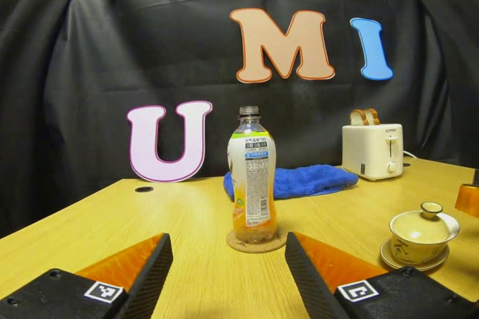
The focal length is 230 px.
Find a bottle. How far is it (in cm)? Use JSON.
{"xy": [249, 147], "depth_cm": 25.8}
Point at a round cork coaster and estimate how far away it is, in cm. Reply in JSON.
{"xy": [244, 246], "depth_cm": 27.7}
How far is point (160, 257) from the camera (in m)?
0.110
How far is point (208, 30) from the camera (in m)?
0.686
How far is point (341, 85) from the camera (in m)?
0.708
